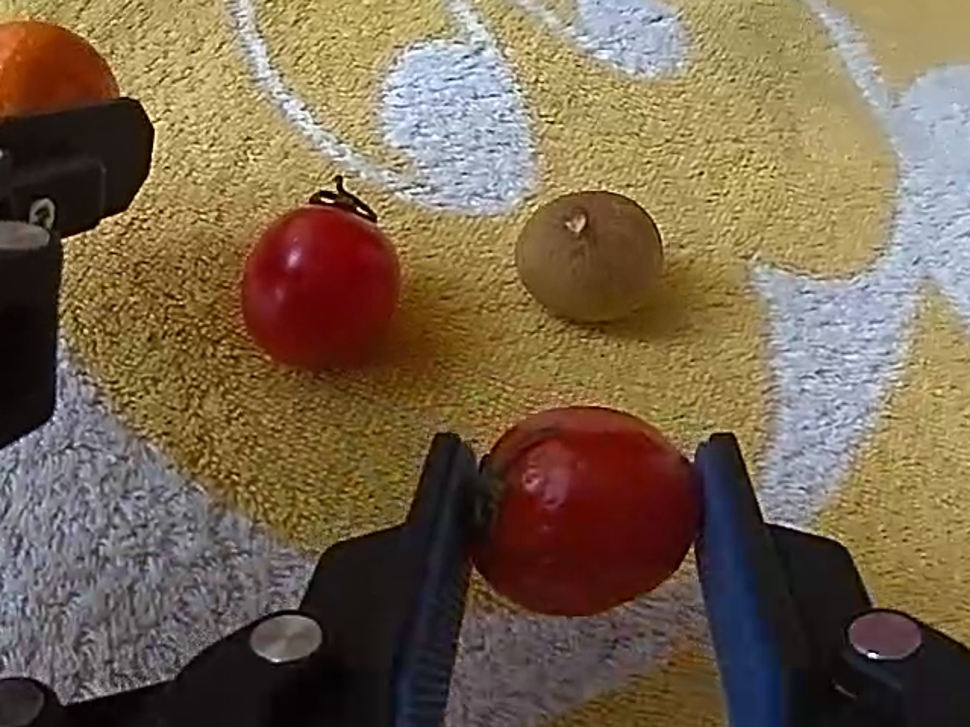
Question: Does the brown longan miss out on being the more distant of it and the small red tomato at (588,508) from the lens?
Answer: no

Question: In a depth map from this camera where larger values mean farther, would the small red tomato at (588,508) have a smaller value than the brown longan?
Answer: yes

